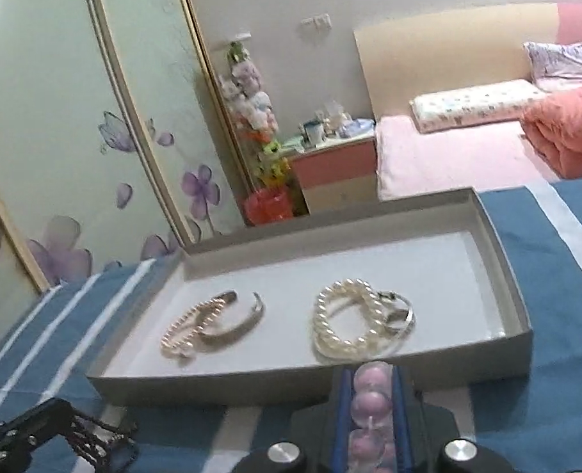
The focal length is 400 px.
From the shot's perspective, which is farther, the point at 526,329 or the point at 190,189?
the point at 190,189

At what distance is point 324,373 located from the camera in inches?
8.12

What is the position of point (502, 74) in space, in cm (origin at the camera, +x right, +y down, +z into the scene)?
(110.6, -93.5, 181.2)

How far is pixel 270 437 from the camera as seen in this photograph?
213mm

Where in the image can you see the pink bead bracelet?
(369,438)

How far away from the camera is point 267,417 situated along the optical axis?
0.751 ft

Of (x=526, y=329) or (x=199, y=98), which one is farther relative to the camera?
(x=199, y=98)

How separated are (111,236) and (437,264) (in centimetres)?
133.3

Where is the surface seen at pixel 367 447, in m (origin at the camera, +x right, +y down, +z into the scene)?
(0.019, 0.059, 0.097)

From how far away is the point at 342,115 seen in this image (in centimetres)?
211.1

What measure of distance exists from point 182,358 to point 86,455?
0.408 ft

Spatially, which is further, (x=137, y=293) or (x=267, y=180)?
(x=267, y=180)

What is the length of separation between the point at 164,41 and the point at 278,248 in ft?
6.229

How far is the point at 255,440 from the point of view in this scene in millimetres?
215

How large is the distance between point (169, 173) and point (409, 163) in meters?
1.060

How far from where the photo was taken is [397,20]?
6.126ft

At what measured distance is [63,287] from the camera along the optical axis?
0.641 m

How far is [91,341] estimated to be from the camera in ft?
1.342
